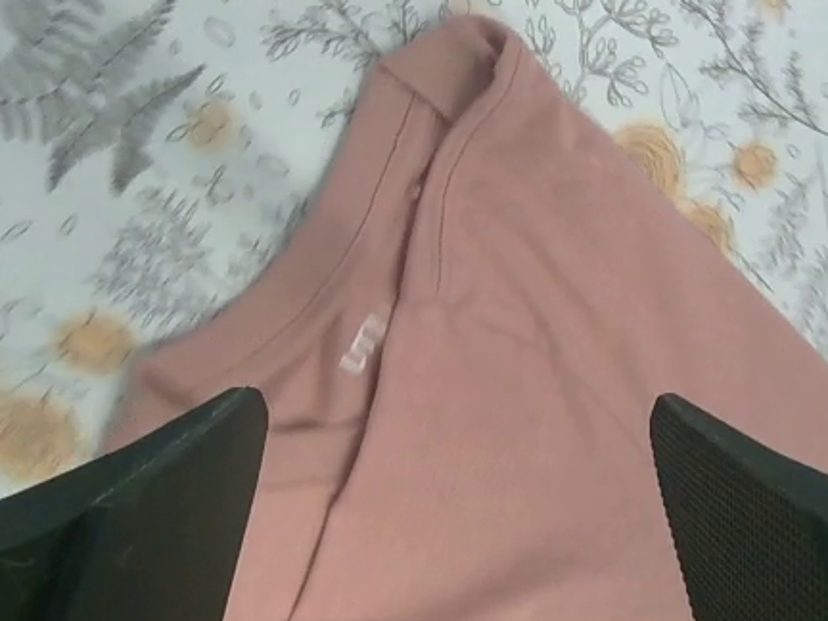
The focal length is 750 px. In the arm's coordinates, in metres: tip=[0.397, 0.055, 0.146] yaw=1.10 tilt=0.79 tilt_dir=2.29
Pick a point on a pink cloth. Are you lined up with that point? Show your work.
Pink cloth: at (459, 598)
Where the gripper would land, going straight down: (329, 315)
Gap right in the image ≈ 0.050 m
Gap up in the image ≈ -0.120 m
Image right, in the arm's axes = (cos(yaw), sin(yaw)) = (cos(1.10), sin(1.10)) = (0.454, 0.891)
Image up, in the arm's axes = (-sin(yaw), cos(yaw)) = (-0.891, 0.454)
Move = gap right × image right + gap up × image up = 0.050 × (0.454, 0.891) + (-0.120) × (-0.891, 0.454) = (0.130, -0.010) m
New position = tip + move = (0.397, 0.055) + (0.130, -0.010) = (0.527, 0.045) m
Length of the move = √(0.130² + (-0.010)²) = 0.130 m
Lined up (within 0.02 m)? 0.130 ≥ 0.02, so no
